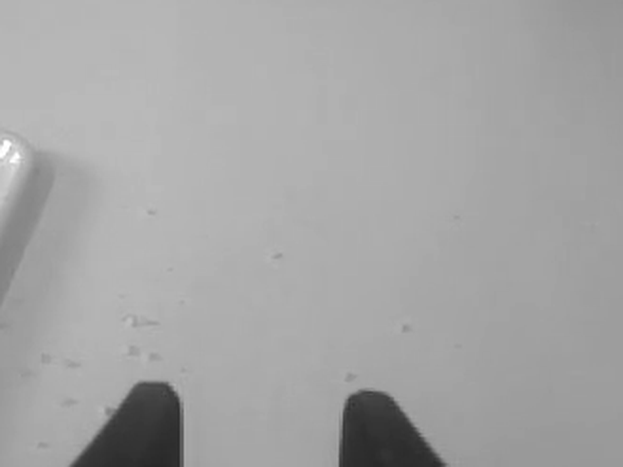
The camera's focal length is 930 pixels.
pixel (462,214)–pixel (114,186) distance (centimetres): 16.1
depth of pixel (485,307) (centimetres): 37.5
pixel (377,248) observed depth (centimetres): 40.2
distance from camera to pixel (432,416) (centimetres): 32.6
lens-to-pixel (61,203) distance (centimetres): 41.9
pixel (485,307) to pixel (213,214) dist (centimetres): 12.7
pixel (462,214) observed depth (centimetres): 42.7
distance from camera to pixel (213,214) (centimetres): 41.8
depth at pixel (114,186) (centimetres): 43.3
